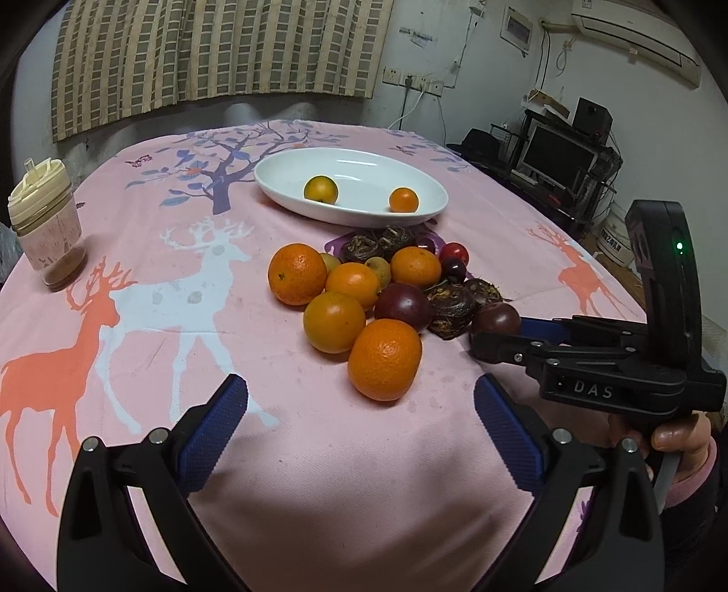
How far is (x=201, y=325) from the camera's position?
0.174 metres

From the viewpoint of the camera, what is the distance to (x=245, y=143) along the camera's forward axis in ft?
1.593

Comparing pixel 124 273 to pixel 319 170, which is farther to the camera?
pixel 319 170

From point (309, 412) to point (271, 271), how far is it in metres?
0.100

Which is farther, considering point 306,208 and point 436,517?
point 306,208

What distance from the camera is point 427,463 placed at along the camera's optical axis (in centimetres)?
13.2

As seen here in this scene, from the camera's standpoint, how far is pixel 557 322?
17.3 centimetres

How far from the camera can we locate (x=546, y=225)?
1.374 feet

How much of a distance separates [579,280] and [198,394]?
0.452 meters

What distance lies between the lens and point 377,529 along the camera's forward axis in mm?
102

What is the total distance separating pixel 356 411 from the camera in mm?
152

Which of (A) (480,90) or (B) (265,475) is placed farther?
(A) (480,90)

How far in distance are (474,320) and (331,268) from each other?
0.113 m

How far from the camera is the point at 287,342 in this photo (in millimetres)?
179

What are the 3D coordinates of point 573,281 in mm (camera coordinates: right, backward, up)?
(292, -302, 25)

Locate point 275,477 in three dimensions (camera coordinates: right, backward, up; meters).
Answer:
(-0.043, -0.116, -0.089)

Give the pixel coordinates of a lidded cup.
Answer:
(43, 227)

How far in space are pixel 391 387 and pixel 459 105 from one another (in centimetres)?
160.1

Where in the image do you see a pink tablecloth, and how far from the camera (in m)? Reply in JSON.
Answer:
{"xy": [319, 456], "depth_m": 0.129}
